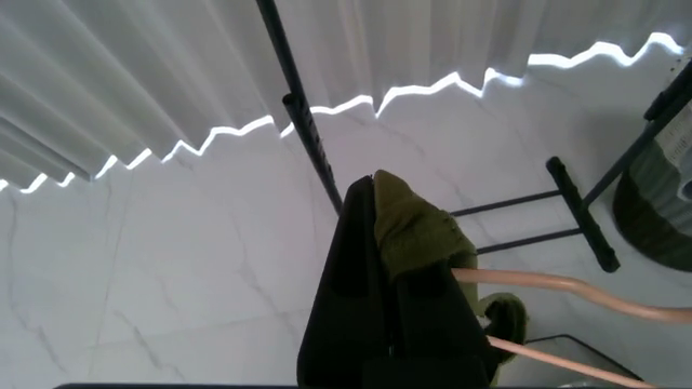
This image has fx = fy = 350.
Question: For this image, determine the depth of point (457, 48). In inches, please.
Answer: 52.4 in

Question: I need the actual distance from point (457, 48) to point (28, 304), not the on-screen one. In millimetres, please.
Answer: 1887 mm

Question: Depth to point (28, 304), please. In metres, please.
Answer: 1.292 m

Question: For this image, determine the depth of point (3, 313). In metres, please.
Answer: 1.284 m

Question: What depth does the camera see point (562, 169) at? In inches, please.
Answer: 46.4 in

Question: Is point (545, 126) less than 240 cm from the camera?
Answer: yep

